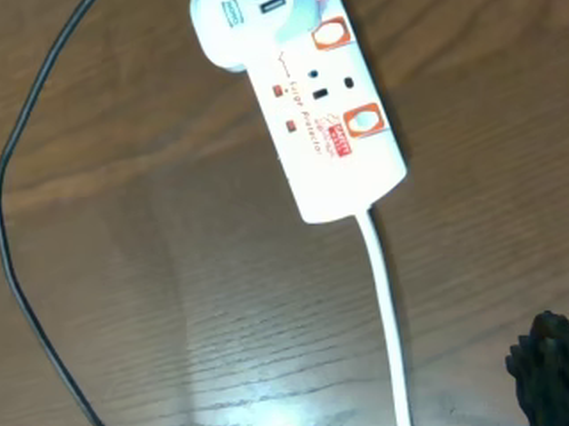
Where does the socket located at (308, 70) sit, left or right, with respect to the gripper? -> Right.
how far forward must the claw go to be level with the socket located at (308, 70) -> Approximately 26 cm.
